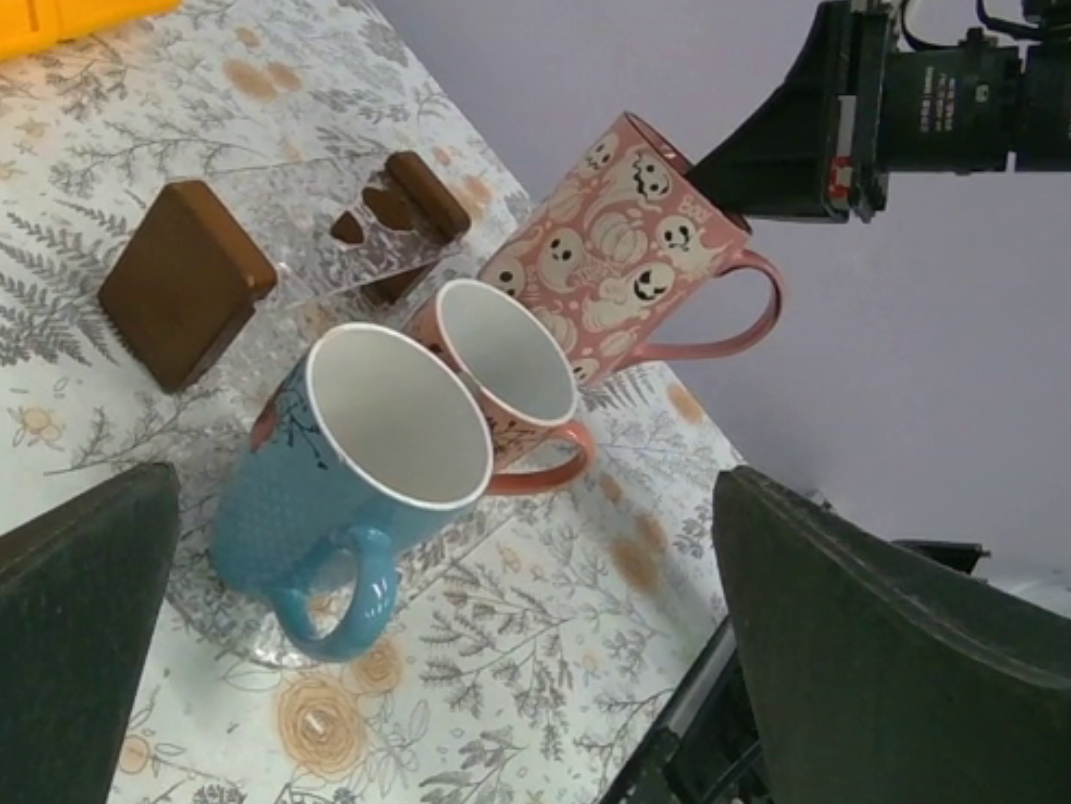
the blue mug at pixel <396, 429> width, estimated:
7.2 centimeters
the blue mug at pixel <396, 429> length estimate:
11.3 centimeters
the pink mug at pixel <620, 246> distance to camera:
44.8 centimeters
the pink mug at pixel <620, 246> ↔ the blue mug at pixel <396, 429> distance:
14.9 centimeters
